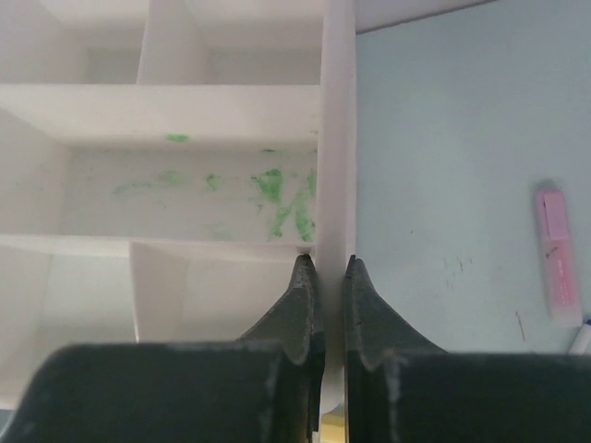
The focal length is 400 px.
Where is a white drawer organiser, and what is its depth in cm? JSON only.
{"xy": [128, 184], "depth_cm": 19.9}
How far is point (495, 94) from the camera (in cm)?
38.4
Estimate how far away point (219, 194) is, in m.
0.19
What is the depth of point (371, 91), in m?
0.41
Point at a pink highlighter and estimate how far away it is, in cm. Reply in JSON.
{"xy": [559, 255], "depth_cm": 33.9}
